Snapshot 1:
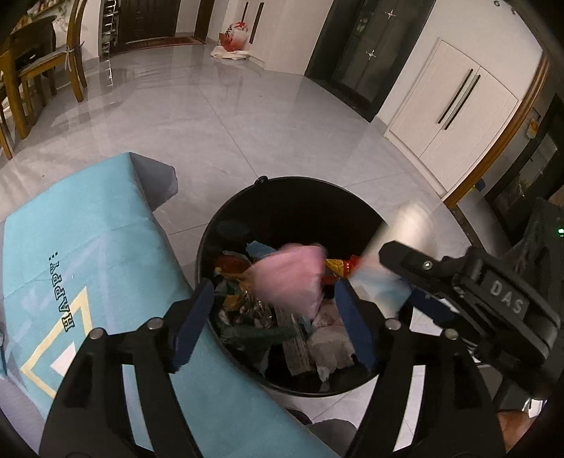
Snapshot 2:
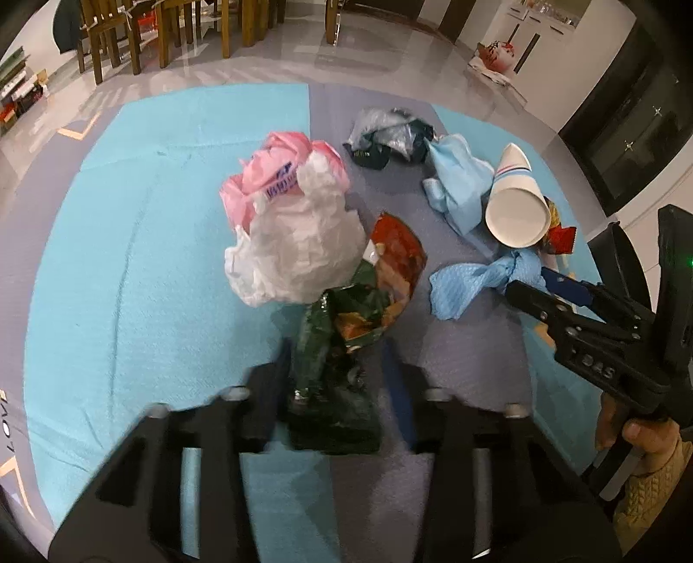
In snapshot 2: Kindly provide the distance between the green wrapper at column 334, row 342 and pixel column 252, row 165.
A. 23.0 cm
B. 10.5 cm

B. 10.5 cm

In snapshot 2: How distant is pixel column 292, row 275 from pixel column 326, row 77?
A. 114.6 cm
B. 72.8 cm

A. 114.6 cm

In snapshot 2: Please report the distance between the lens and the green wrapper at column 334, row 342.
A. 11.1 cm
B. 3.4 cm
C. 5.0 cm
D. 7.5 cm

A. 11.1 cm

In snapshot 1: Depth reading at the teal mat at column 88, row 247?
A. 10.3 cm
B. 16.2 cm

B. 16.2 cm

